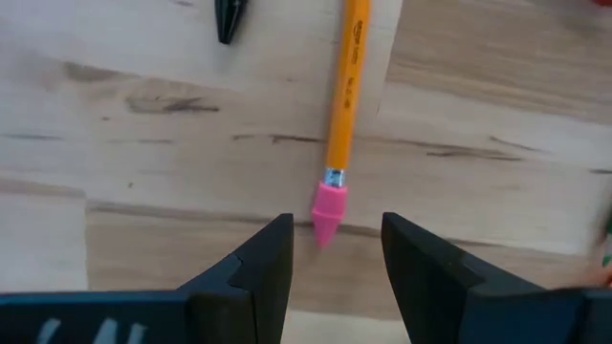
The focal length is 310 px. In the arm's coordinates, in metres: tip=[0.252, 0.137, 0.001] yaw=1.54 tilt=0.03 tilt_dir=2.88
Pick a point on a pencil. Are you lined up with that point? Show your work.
Pencil: at (332, 192)
Where the gripper would land: (339, 211)
Offset right in the image ≈ -0.003 m
Offset up in the image ≈ 0.008 m
Image right, in the arm's axes = (cos(yaw), sin(yaw)) = (cos(1.54), sin(1.54)) = (0.031, 1.000)
Image up, in the arm's axes = (-sin(yaw), cos(yaw)) = (-1.000, 0.031)
Move = offset right · image right + offset up · image up = -0.003 · (0.031, 1.000) + 0.008 · (-1.000, 0.031) = (-0.008, -0.003) m
New position = tip + move = (0.252, 0.137) + (-0.008, -0.003) = (0.244, 0.134) m
Distance to move = √((-0.008)² + (-0.003)²) = 0.009 m
Lined up (within 0.02 m)? 0.009 < 0.02, so yes
